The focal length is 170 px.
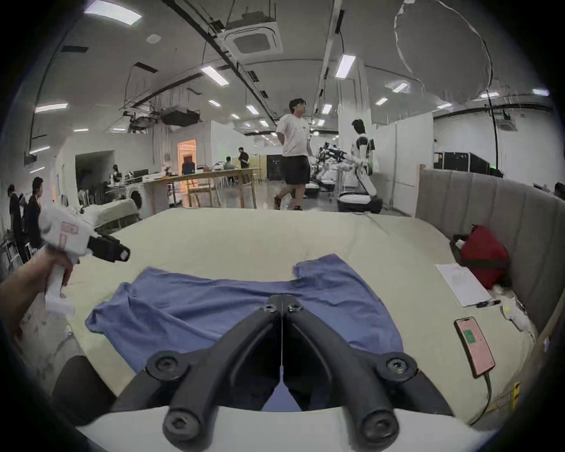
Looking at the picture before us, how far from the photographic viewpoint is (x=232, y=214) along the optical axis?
3.364 ft

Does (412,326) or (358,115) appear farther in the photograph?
(358,115)

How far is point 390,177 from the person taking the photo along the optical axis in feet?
9.29

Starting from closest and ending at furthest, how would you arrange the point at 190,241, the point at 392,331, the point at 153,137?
1. the point at 392,331
2. the point at 190,241
3. the point at 153,137

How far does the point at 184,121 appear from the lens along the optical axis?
17.505 ft

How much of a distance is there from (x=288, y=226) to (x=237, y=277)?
0.43 m

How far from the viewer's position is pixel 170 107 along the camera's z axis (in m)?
4.33

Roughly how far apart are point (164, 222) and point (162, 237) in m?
0.31

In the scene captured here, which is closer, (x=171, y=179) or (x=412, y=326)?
(x=412, y=326)

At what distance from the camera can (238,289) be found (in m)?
0.35

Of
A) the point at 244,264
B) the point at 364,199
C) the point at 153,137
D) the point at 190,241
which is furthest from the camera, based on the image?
the point at 153,137

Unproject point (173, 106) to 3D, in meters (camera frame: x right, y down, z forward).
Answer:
(-4.127, -4.506, 4.333)

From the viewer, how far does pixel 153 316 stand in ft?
0.81

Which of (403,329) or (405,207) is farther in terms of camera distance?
(405,207)

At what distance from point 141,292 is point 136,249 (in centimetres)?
37.5

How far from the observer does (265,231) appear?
2.478 ft

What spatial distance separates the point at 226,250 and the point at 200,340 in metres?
0.37

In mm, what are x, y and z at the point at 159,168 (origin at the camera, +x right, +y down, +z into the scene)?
(-5618, -2667, 6020)

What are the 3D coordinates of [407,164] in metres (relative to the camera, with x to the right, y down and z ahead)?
(2.175, -1.078, 2.262)

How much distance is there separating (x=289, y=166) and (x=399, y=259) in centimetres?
207.3

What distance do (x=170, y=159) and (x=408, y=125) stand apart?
873.7 cm

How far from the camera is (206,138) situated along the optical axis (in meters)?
6.02

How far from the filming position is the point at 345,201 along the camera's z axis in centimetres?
233.5
